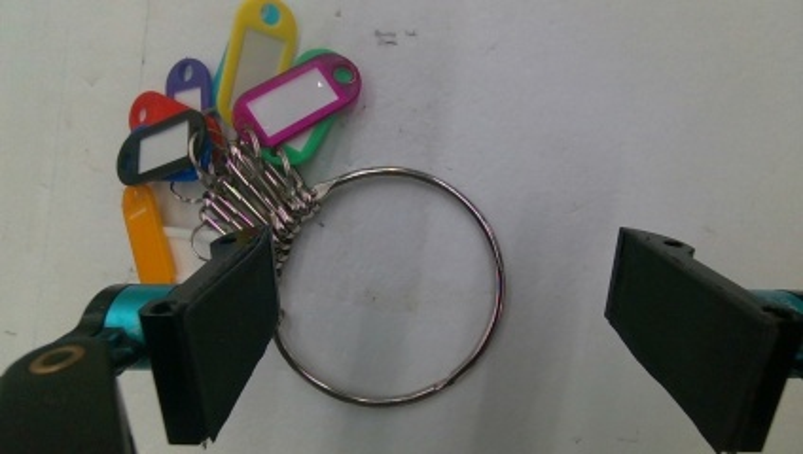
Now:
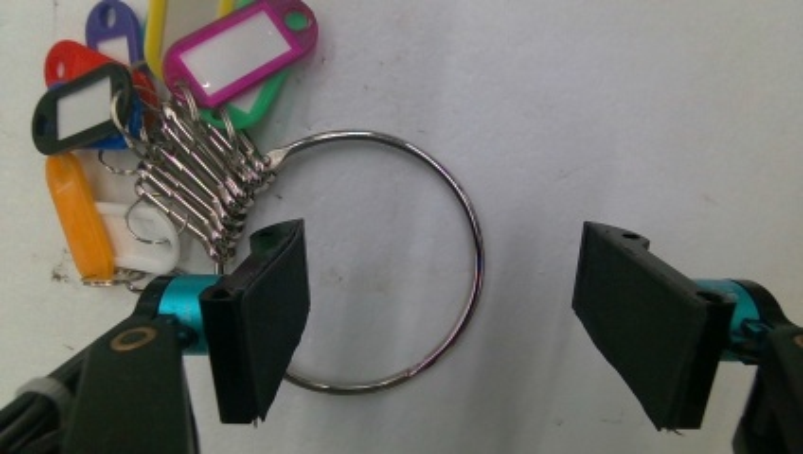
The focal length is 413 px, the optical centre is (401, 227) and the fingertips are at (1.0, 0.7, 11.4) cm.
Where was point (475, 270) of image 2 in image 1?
[497, 292]
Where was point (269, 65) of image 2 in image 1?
[320, 111]
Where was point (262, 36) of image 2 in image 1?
[314, 88]
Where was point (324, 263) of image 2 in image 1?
[360, 285]
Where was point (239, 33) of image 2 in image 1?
[295, 85]
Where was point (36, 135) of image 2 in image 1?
[120, 169]
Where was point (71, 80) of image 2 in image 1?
[152, 124]
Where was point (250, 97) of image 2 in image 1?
[303, 138]
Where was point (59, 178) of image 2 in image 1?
[134, 206]
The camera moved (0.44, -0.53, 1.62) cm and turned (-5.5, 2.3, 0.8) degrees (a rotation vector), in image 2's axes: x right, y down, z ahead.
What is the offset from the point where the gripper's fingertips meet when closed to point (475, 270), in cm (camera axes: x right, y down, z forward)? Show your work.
In image 1: (497, 292)
Lens distortion: small
With the camera's turn undone = (497, 292) rotated by (5.5, -2.3, -0.8) degrees = (479, 250)
Shift in y = 250 - 270 = -20 px
Pixels from centre = 250 - 227 = 23 px
Depth = (focal length * move down - pixels from centre * move ahead) / shift = (413 * (-0.53) - 23 * 1.62) / (-20) = (-218.89 - 37.26) / (-20) = -256.15 / (-20) = 12.8 cm
Right of the camera = (x - centre x) * depth / focal length = (475 - 401) * 12.8 / 413 = 2.3 cm
Down from the camera = (y - centre y) * depth / focal length = (270 - 227) * 12.8 / 413 = 1.3 cm
Offset = (right, down, depth) - fingertips = (2.3, 1.3, 12.8) - (1.0, 0.7, 11.4) = (1.3, 0.6, 1.4) cm
If I closed now, would that point be between the fingertips? maybe
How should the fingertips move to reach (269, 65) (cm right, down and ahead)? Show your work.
In image 1: (320, 111)
Lens distortion: small
With the camera's turn undone = (320, 111) rotated by (5.5, -2.3, -0.8) degrees = (298, 67)
Shift in x = 298 - 269 = 29 px
Pixels from centre = 298 - 401 = -103 px
Depth = (focal length * move right - pixels from centre * move ahead) / shift = (413 * 0.44 - (-103) * 1.62) / 29 = (181.72 - (-166.86)) / 29 = 348.58 / 29 = 12.0 cm
Right of the camera = (x - centre x) * depth / focal length = (269 - 401) * 12.0 / 413 = -3.8 cm
Down from the camera = (y - centre y) * depth / focal length = (65 - 227) * 12.0 / 413 = -4.7 cm
Offset = (right, down, depth) - fingertips = (-3.8, -4.7, 12.0) - (1.0, 0.7, 11.4) = (-4.8, -5.4, 0.6) cm
If I closed now, would that point be between the fingertips? no
